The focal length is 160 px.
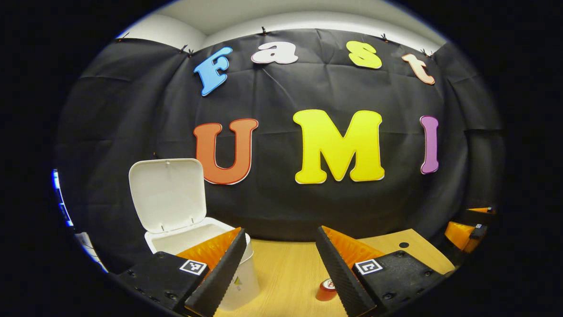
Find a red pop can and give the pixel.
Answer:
(324, 290)

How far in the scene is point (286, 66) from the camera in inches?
21.71

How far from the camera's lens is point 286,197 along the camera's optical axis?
52.4 centimetres

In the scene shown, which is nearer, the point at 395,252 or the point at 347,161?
the point at 395,252

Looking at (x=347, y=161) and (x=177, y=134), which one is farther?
(x=177, y=134)

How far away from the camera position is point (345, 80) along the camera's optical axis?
50.2 cm

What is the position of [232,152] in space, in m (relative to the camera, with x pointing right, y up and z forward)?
(-0.192, 0.030, 0.571)

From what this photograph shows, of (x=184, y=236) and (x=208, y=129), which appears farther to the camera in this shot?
(x=208, y=129)

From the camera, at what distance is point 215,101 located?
2.008 ft

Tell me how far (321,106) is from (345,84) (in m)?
0.162

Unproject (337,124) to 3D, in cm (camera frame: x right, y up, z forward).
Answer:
(19.6, 13.7, 49.5)

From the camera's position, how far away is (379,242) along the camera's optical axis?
1.509ft

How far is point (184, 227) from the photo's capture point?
28.3 centimetres

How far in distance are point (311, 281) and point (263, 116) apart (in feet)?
2.239

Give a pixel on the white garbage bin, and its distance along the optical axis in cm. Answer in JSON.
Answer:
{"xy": [198, 239], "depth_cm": 30.0}

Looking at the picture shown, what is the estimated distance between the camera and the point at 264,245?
0.554 meters

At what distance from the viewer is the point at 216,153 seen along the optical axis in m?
0.583

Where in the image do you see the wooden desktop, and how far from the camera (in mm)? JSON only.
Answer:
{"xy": [286, 268], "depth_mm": 407}

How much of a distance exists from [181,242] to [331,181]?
19.66 inches

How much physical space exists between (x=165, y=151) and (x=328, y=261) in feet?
2.650
